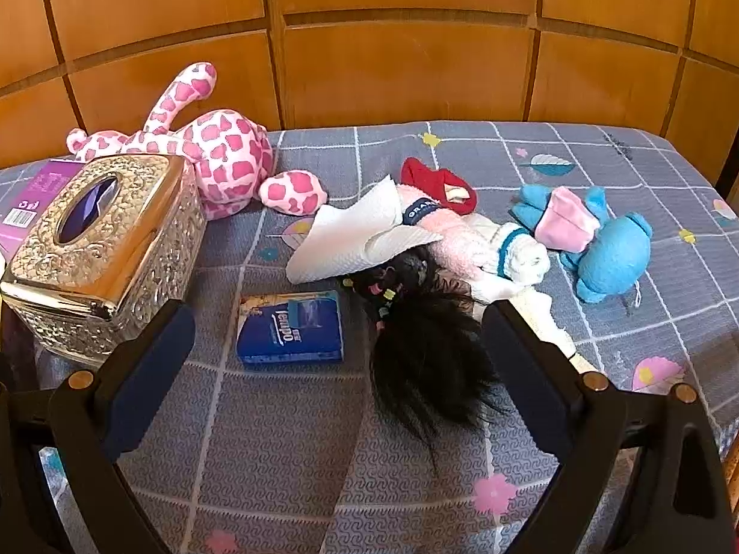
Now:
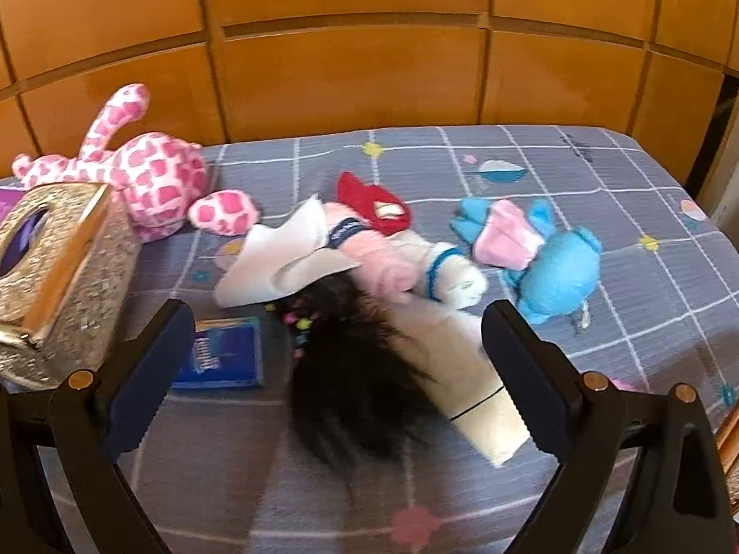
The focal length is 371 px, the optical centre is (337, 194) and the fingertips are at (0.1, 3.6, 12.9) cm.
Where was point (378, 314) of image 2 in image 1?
[458, 287]
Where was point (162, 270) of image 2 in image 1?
[227, 248]
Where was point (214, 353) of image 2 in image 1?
[294, 326]
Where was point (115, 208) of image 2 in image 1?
[187, 181]
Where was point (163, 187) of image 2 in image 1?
[238, 162]
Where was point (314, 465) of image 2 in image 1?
[397, 437]
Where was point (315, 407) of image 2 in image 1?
[396, 379]
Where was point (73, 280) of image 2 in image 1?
[149, 248]
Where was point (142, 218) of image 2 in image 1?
[212, 193]
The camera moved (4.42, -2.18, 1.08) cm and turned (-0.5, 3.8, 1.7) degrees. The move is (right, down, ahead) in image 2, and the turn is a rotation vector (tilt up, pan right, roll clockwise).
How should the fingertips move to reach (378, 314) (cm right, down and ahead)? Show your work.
Match in image 1: (458, 287)
Lens distortion: too large to triangulate
Depth by eye ≈ 25.2 cm
Right of the camera ≈ 2.9 cm
Down from the camera ≈ 8.5 cm
From the fingertips = (right, down, depth) − fingertips = (2.9, 8.5, 25.2) − (0.1, 3.6, 12.9) = (2.8, 4.9, 12.3) cm
Would the fingertips close on that exact spot? no
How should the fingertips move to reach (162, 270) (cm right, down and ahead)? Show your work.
Match in image 1: (227, 248)
Lens distortion: too large to triangulate
Depth by eye ≈ 33.1 cm
Right of the camera ≈ -17.3 cm
Down from the camera ≈ 7.5 cm
From the fingertips = (right, down, depth) − fingertips = (-17.3, 7.5, 33.1) − (0.1, 3.6, 12.9) = (-17.4, 3.9, 20.2) cm
Would the fingertips close on that exact spot? no
